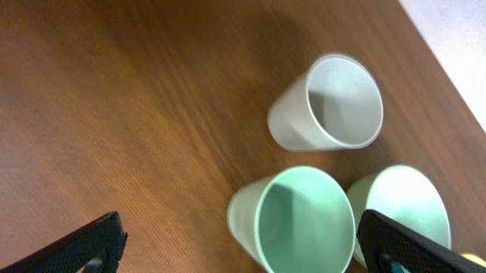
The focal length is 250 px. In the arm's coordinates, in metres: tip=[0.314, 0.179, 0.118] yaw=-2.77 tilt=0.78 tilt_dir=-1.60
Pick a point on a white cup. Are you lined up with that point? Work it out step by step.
White cup: at (397, 192)
Going straight down, the gripper lands at: (187, 209)
Gap right in the picture: about 0.244 m
Gap up in the picture: about 0.021 m
Picture right, in the arm's axes = (cos(yaw), sin(yaw)) = (cos(-2.77), sin(-2.77)) = (-0.932, -0.363)
Picture up, in the arm's axes = (-sin(yaw), cos(yaw)) = (0.363, -0.932)
Move = gap right * picture right + gap up * picture up = 0.244 * (-0.932, -0.363) + 0.021 * (0.363, -0.932) = (-0.220, -0.108) m
Goal = tip + move = (0.314, 0.179) + (-0.220, -0.108) = (0.094, 0.071) m
Length of the move = sqrt((-0.220)^2 + (-0.108)^2) = 0.245 m
Lined up (within 0.02 m)? 0.245 >= 0.02, so no
